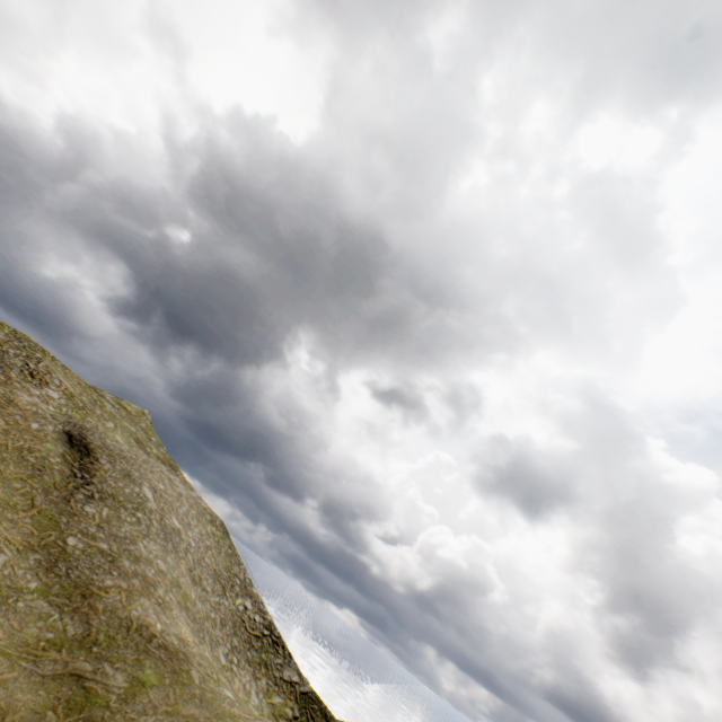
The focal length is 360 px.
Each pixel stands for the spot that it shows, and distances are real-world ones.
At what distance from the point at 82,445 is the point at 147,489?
6.58m

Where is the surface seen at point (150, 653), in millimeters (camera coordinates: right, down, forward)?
(-10509, 14622, 18031)

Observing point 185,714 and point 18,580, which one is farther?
point 18,580

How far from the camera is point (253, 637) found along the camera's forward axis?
120 feet

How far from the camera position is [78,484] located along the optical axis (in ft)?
86.4

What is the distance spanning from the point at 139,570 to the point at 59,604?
6.70 metres

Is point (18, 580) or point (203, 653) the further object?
point (203, 653)

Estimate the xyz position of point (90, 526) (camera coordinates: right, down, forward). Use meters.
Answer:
(-17.62, 10.78, 23.55)

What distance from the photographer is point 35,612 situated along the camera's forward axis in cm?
1642

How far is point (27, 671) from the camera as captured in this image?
13984mm

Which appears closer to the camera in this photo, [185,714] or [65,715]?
[65,715]

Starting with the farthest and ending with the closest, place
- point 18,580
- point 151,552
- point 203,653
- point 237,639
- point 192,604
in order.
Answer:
point 237,639, point 192,604, point 151,552, point 203,653, point 18,580

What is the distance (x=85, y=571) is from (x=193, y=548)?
17724 millimetres

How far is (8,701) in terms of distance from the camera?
40.9 ft

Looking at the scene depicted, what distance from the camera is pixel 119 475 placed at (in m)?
30.9

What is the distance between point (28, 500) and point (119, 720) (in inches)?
559

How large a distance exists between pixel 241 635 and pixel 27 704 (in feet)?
88.2

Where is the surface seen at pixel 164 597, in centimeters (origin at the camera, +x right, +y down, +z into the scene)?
(-1299, 1559, 2381)

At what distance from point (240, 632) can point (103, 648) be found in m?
23.0

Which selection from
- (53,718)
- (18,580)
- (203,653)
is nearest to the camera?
(53,718)

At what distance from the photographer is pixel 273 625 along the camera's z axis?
130ft

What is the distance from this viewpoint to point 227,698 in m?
19.4

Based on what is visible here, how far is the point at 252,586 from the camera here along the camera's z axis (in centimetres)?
4272
